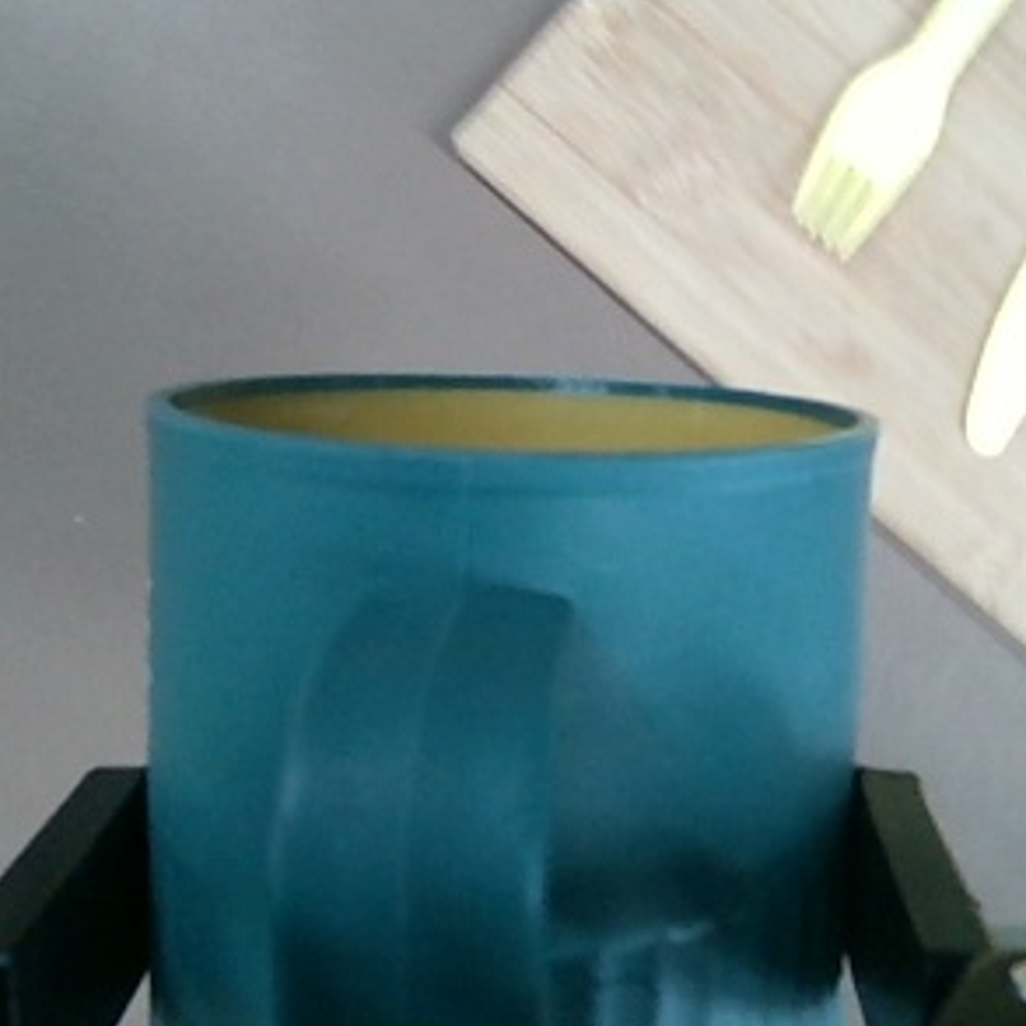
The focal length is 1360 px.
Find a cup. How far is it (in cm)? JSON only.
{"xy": [509, 646], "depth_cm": 10.2}
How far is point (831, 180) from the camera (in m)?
0.367
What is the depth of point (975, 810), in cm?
38.4
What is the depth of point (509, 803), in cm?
9.3
